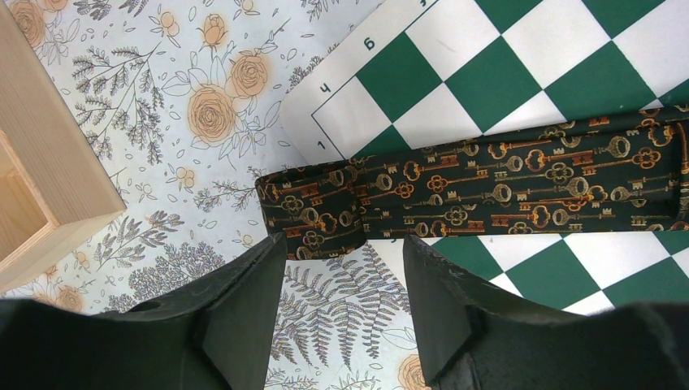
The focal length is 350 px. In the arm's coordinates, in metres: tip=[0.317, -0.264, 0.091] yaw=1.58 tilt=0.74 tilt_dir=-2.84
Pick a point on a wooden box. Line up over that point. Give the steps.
Wooden box: pixel (61, 202)
Going straight down, the gripper lands at: (372, 210)
Offset right in the image ≈ -0.215 m
Offset up in the image ≈ 0.000 m
Image right, in the arm's axes = (cos(yaw), sin(yaw)) = (cos(1.58), sin(1.58)) = (-0.009, 1.000)
Image up, in the arm's axes = (-sin(yaw), cos(yaw)) = (-1.000, -0.009)
Move = offset right · image right + offset up · image up = -0.215 · (-0.009, 1.000) + 0.000 · (-1.000, -0.009) = (0.002, -0.215) m
Target = tip + move = (0.317, -0.264) + (0.002, -0.215) = (0.319, -0.479) m
Length of the move = √(0.002² + (-0.215)²) = 0.215 m
Lined up to begin with (within 0.02 m)? 0.215 ≥ 0.02, so no
